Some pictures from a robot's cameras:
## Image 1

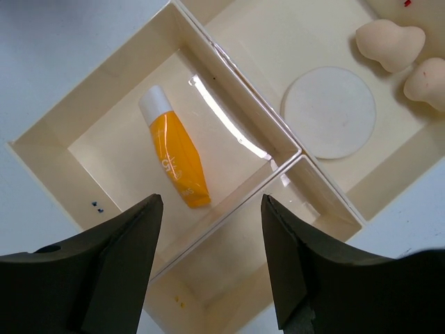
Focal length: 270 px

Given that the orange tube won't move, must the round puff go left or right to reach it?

left

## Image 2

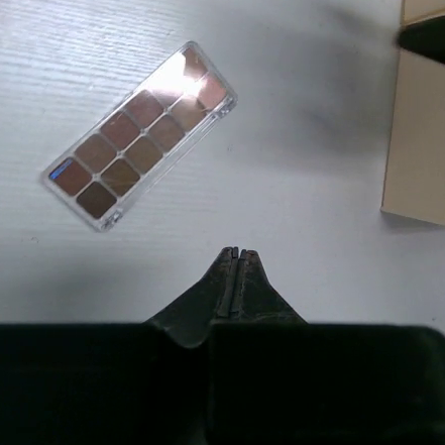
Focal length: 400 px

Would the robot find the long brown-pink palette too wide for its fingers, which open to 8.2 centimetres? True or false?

false

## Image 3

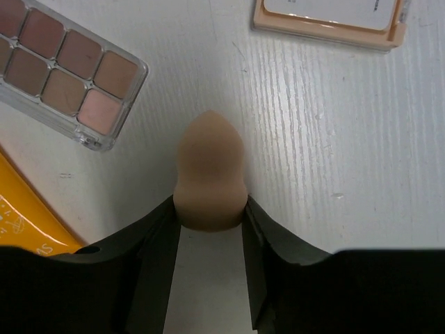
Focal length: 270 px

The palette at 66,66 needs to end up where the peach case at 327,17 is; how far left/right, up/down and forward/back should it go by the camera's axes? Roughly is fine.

right 13 centimetres, up 2 centimetres, back 1 centimetre

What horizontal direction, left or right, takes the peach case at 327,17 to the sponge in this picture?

left

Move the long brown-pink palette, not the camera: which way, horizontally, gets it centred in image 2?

right

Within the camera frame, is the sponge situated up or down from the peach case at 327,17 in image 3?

down

